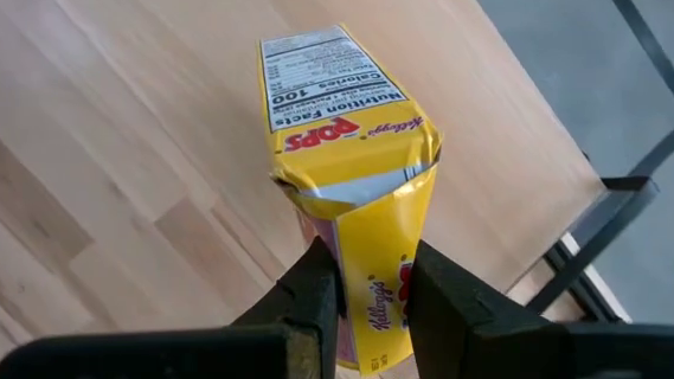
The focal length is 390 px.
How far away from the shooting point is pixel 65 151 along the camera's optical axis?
1.060 ft

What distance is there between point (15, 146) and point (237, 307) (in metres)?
0.230

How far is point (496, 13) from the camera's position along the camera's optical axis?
1344 millimetres

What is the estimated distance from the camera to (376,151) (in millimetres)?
80

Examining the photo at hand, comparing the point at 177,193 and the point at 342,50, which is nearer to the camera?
the point at 342,50

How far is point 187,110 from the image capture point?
0.203 m

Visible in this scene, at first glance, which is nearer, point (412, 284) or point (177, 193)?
point (412, 284)

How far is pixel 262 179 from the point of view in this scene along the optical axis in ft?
0.695

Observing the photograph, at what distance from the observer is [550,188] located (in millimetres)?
247

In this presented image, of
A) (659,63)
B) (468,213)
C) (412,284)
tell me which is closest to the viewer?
(412,284)

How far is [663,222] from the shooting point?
4.810 feet

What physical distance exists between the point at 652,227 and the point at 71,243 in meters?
1.833

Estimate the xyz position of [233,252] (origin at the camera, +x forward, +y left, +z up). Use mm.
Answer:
(353, 94, -58)

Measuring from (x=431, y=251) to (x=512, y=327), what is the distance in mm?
35

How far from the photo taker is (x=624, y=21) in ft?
4.740

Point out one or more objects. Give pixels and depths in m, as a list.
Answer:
- yellow cereal box [348, 128]: 0.087 m

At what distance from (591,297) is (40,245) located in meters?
0.528

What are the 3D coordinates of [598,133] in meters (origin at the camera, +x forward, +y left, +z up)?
(1.430, -0.992, 0.213)
